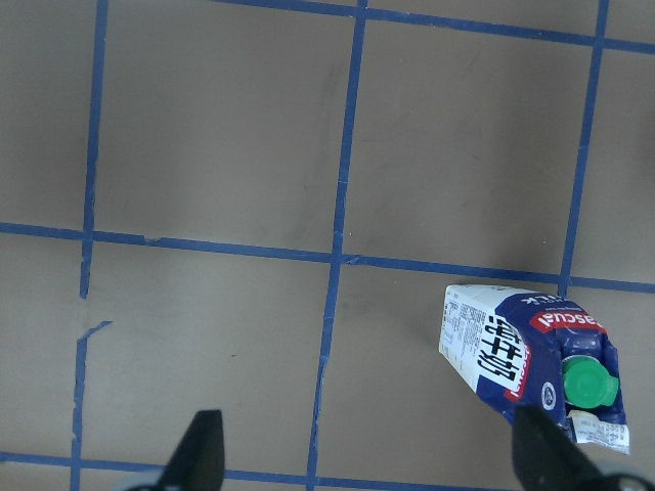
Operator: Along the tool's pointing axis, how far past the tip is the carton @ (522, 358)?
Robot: About 7.2 in.
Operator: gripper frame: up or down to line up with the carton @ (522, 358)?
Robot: Shift down.
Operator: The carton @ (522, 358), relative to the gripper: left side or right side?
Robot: Right, that's it.
